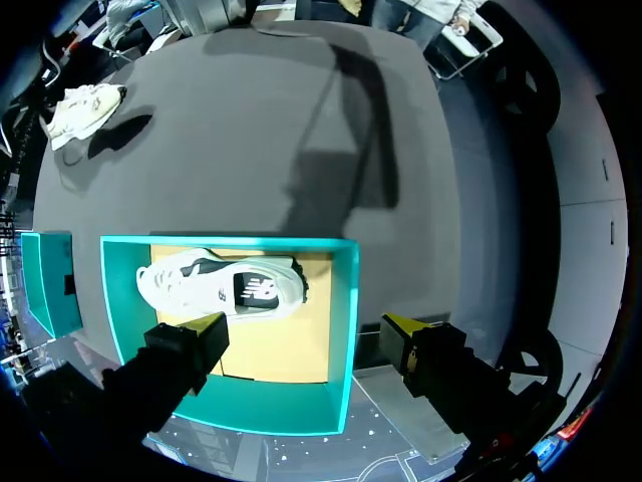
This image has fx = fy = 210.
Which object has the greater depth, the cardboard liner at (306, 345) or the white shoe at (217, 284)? cardboard liner
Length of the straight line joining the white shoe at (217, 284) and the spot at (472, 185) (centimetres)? 155.0
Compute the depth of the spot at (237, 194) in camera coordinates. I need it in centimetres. 35.1
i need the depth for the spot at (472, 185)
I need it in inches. 43.9
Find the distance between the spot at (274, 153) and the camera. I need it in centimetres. 35.5
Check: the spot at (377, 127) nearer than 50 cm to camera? Yes
